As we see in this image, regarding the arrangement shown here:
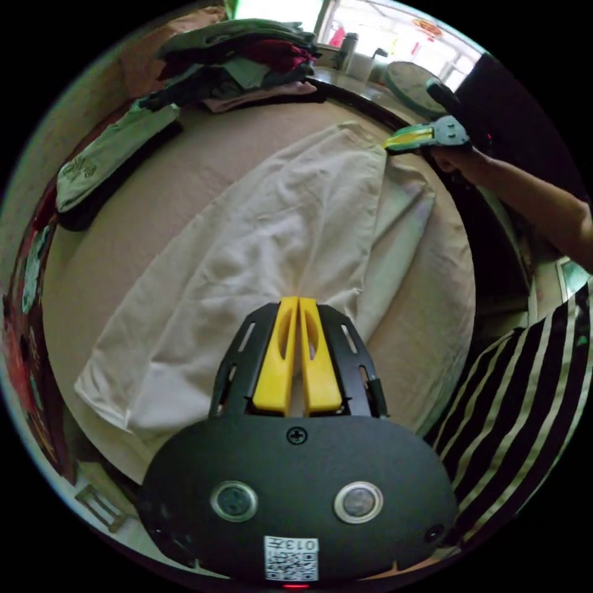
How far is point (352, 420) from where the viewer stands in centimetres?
4.7

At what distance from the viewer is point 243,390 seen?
63mm

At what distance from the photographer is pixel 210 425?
45 millimetres

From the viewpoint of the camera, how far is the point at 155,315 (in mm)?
108

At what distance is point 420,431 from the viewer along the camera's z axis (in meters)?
0.123

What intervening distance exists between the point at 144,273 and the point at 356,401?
0.558 feet

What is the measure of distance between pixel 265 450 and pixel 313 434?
16mm

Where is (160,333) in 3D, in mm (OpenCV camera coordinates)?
(-108, 25, 108)

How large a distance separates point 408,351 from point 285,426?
5.29 inches

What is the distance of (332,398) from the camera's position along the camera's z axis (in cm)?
6.2

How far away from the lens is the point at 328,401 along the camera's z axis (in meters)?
0.061

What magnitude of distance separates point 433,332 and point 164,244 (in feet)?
0.867

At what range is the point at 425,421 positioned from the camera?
0.411ft

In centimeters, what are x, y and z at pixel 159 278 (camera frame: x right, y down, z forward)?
(-11.2, -1.8, 11.2)

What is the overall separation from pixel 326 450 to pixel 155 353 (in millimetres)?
134

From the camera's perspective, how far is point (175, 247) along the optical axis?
118mm

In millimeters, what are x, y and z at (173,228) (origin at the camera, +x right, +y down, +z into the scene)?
(-114, -65, 124)

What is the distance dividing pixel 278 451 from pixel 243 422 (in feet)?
0.049
